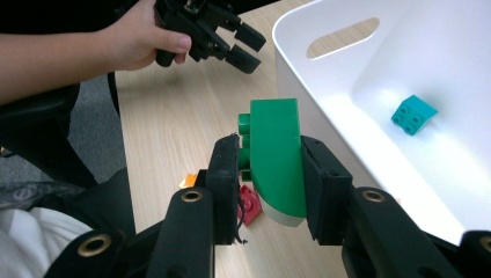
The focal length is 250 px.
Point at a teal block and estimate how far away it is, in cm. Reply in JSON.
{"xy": [412, 114], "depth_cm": 27.7}
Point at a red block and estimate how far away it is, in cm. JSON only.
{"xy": [251, 203], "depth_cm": 26.6}
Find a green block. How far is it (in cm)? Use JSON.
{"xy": [276, 162], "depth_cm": 9.7}
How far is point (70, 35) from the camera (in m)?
0.306
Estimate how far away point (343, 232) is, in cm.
7.6
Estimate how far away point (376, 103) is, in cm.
32.1
